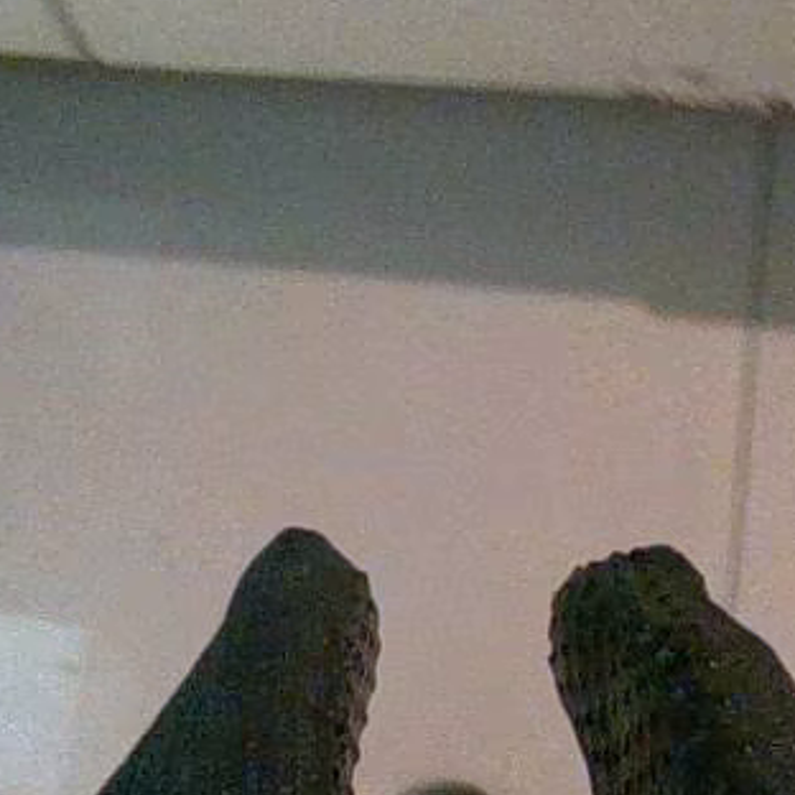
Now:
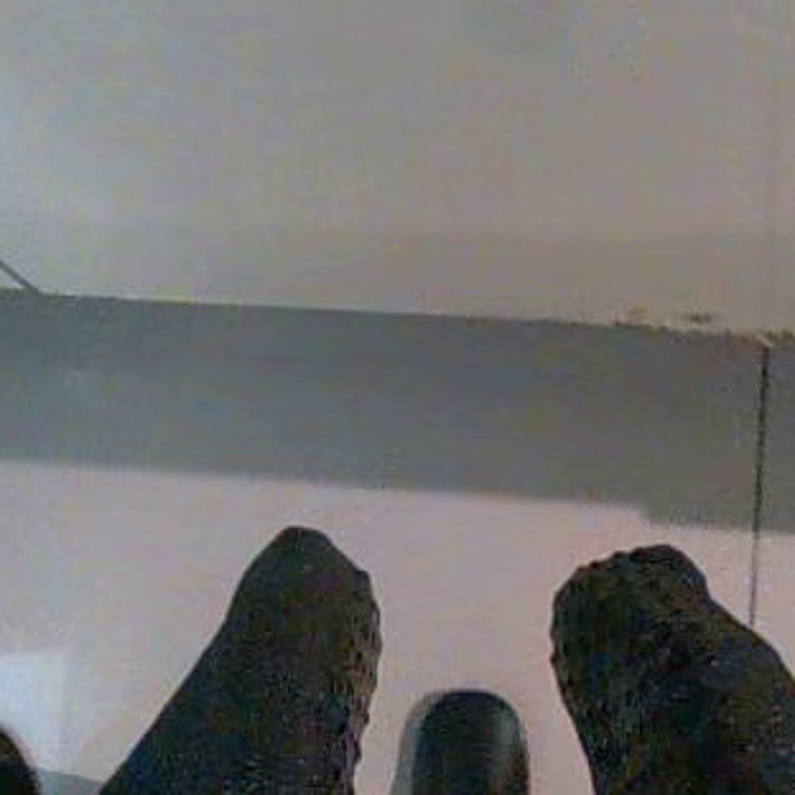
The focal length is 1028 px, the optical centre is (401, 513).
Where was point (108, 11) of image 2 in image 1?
out of view
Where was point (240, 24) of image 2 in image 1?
out of view
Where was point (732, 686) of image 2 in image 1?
on the gripper
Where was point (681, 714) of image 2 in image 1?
on the gripper
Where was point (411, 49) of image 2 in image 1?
out of view
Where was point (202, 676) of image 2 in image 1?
on the gripper
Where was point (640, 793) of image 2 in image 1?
on the gripper
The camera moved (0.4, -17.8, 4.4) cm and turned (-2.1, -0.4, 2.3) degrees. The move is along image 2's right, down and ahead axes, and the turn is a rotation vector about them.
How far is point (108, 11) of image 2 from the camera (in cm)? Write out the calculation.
Same point in image 1: out of view, so can't triangulate
Depth by eye ~ 29.1 cm
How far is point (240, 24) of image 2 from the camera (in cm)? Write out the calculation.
Same point in image 1: out of view, so can't triangulate
Depth by eye ~ 29.0 cm
